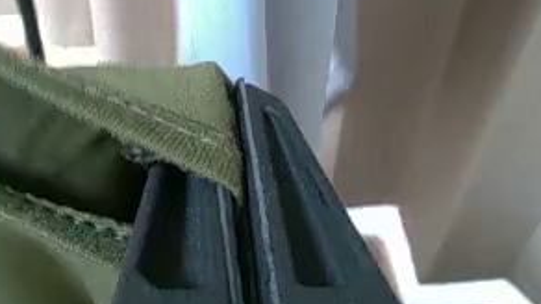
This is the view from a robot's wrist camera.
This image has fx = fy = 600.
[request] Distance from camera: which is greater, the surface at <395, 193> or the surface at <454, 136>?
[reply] surface at <395, 193>
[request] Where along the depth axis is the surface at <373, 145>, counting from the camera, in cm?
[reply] 77.1
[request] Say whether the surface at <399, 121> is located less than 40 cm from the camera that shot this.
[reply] No.
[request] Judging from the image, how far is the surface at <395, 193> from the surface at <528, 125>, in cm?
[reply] 23.9
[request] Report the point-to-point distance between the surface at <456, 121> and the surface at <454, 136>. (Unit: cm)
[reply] 2.3
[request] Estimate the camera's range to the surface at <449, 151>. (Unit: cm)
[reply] 75.2
